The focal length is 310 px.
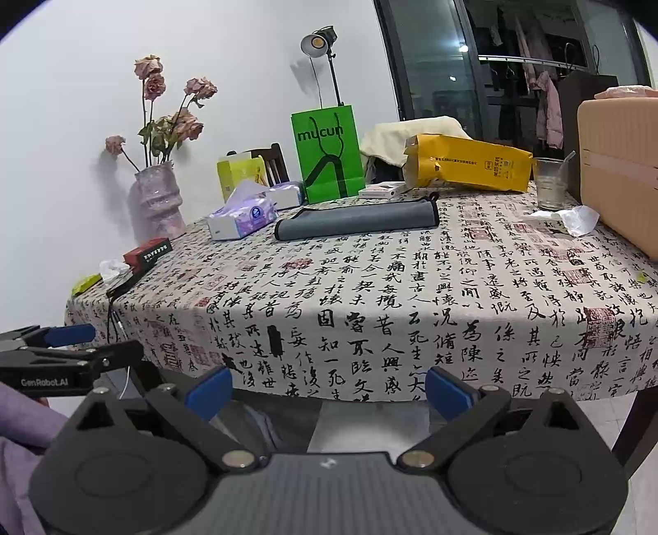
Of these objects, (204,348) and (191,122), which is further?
(191,122)

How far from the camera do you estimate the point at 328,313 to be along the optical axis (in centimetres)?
31.0

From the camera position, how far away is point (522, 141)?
266.0cm

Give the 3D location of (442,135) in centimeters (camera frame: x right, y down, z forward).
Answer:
(25.1, -36.1, 59.0)

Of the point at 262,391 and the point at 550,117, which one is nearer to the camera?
the point at 262,391

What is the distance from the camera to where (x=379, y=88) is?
1.804 meters

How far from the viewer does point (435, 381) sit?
4.61 inches

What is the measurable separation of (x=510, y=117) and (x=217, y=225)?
137.85 inches

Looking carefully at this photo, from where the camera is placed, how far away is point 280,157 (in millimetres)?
1509

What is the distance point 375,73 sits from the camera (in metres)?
1.752

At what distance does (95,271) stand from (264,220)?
529 millimetres

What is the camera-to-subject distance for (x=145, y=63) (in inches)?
19.63

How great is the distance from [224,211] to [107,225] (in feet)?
1.414

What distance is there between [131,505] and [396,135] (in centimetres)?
171.4

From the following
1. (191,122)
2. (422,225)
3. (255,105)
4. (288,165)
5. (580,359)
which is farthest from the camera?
(288,165)

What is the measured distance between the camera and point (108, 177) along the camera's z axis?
0.686m

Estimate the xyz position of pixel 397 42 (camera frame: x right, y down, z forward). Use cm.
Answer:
(49.6, -189.6, 166.1)

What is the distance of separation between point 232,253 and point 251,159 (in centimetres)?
50.2

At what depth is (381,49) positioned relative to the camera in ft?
5.483

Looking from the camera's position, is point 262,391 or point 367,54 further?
point 367,54

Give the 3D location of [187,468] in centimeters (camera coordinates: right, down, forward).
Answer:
(-2.8, 3.4, 4.8)

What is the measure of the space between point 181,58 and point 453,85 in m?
1.875

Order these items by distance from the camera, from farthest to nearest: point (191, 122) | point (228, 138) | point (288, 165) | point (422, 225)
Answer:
point (288, 165), point (228, 138), point (191, 122), point (422, 225)
